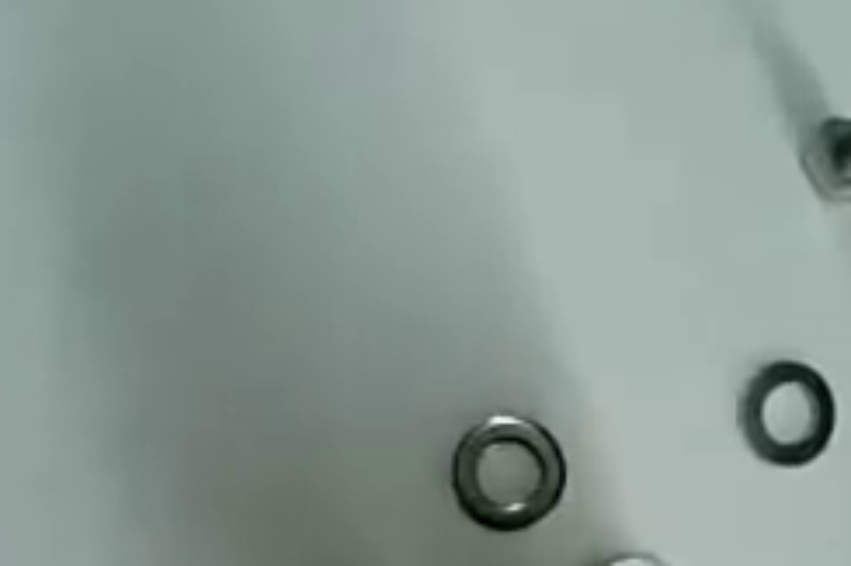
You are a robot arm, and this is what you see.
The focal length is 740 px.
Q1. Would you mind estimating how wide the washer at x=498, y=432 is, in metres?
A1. 0.019 metres

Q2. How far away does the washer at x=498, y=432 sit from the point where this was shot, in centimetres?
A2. Approximately 12.7 centimetres.

